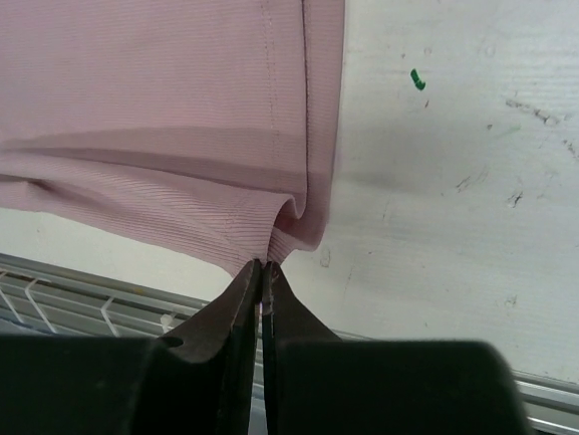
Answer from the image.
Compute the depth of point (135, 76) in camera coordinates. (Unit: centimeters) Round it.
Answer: 19
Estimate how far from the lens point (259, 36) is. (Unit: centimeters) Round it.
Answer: 16
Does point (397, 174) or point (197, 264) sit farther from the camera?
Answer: point (197, 264)
